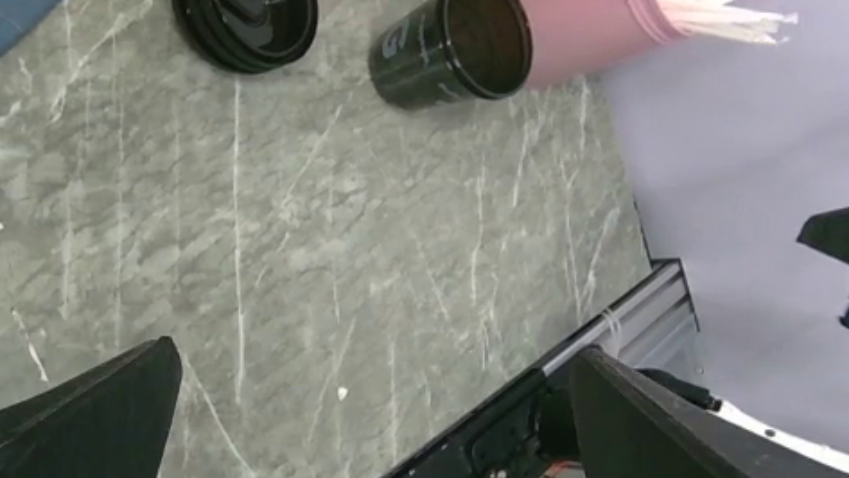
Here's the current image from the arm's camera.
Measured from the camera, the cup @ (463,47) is 0.474 m away.
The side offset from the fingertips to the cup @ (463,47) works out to 0.045 m right.
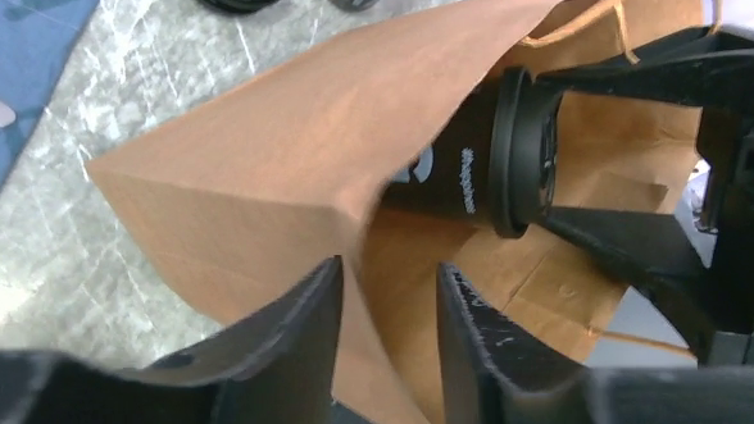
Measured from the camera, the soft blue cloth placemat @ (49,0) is 0.392 m away.
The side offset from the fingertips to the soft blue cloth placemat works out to 0.282 m left.
